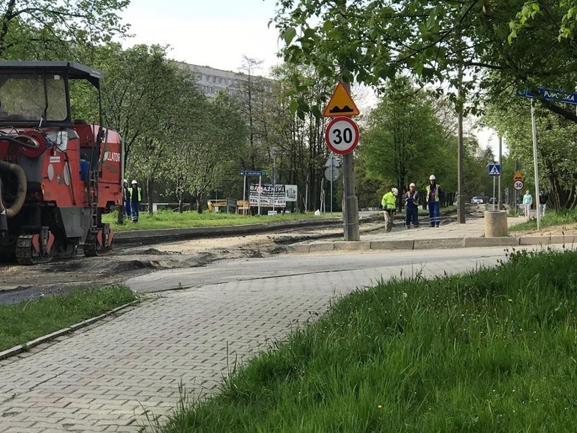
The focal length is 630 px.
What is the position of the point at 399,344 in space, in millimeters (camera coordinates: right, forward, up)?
(784, 4492, -906)

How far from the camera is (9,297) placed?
8.78m

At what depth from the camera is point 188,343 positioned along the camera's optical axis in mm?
6016

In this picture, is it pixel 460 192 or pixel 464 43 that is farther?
pixel 460 192

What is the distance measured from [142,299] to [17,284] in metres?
2.76

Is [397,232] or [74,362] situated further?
[397,232]

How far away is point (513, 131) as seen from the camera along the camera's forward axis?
26391 millimetres

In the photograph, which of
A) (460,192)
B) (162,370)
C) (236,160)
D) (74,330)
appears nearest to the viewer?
(162,370)

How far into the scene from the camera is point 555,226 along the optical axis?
736 inches

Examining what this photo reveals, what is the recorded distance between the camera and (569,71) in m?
7.08

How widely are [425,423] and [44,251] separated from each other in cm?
1034

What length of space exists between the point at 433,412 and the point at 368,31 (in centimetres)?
389

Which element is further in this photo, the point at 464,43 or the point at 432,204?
the point at 432,204

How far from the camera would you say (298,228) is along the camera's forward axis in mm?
28766

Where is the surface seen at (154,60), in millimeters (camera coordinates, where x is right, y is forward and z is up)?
(-7098, 33500, 8225)

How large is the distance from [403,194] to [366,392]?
166ft

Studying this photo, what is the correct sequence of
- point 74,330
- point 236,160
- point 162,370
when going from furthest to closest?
point 236,160, point 74,330, point 162,370

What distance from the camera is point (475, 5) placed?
5703mm

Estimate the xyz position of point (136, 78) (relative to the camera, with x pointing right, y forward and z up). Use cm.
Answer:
(-765, 3194, 695)

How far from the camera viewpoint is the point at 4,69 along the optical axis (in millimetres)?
12430

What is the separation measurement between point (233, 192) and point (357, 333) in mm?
72154

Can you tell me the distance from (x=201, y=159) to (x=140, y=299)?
138 feet

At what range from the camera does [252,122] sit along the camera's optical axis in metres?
56.2
